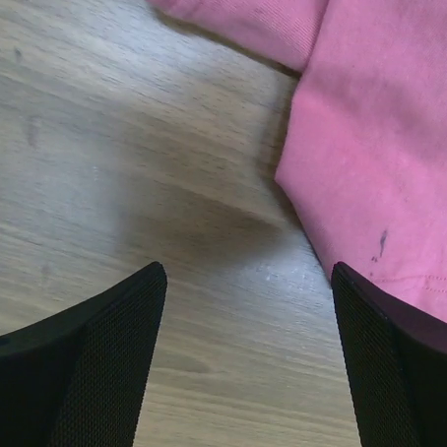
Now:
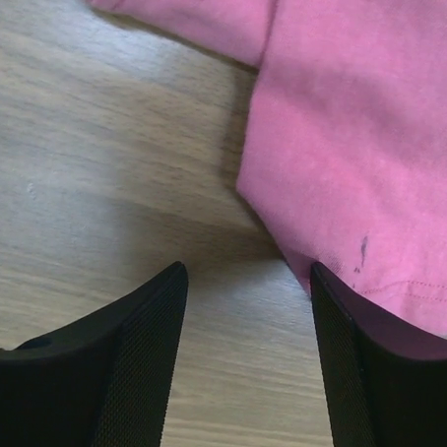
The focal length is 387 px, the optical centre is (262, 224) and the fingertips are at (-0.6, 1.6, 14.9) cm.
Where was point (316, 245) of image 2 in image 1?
[340, 234]
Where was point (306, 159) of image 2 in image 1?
[338, 155]
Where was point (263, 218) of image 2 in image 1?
[296, 206]
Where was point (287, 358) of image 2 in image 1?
[309, 340]
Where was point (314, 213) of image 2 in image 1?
[341, 204]
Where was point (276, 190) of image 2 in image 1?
[310, 181]
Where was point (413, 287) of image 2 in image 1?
[429, 281]
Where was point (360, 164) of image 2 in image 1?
[386, 163]
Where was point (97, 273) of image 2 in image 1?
[145, 251]
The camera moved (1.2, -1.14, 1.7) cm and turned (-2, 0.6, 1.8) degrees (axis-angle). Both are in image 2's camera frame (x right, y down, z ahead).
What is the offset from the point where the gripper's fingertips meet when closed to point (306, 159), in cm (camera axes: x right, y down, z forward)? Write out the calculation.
Match in image 1: (338, 155)
Lens distortion: small
With the camera's turn undone = (338, 155) rotated by (2, -0.6, -1.8) degrees = (332, 139)
Parallax in x = 332 − 306 = 26 px
Pixels from centre = 332 − 262 = 70 px
Depth = (focal length × move right − pixels from centre × move ahead) ÷ parallax = (387 × 1.2 − 70 × 1.7) ÷ 26 = (464.4 − 119) ÷ 26 = 345.4 ÷ 26 = 13.3 cm
Right of the camera = (x − centre x) × depth ÷ focal length = (306 − 262) × 13.3 ÷ 387 = 1.5 cm
Down from the camera = (y − centre y) × depth ÷ focal length = (159 − 224) × 13.3 ÷ 387 = -2.2 cm
Offset = (right, down, depth) − fingertips = (1.5, -2.2, 13.3) − (-0.6, 1.6, 14.9) = (2.1, -3.8, -1.6) cm
Between the fingers? no
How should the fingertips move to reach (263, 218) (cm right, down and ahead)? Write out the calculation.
Match in image 1: (296, 206)
Lens distortion: small
With the camera's turn undone = (296, 206) rotated by (2, -0.6, -1.8) degrees = (291, 191)
Parallax in x = 291 − 263 = 28 px
Pixels from centre = 291 − 262 = 29 px
Depth = (focal length × move right − pixels from centre × move ahead) ÷ parallax = (387 × 1.2 − 29 × 1.7) ÷ 28 = (464.4 − 49.3) ÷ 28 = 415.1 ÷ 28 = 14.8 cm
Right of the camera = (x − centre x) × depth ÷ focal length = (263 − 262) × 14.8 ÷ 387 = 0.0 cm
Down from the camera = (y − centre y) × depth ÷ focal length = (218 − 224) × 14.8 ÷ 387 = -0.2 cm
Offset = (right, down, depth) − fingertips = (0.0, -0.2, 14.8) − (-0.6, 1.6, 14.9) = (0.6, -1.8, -0.1) cm
Between the fingers? maybe
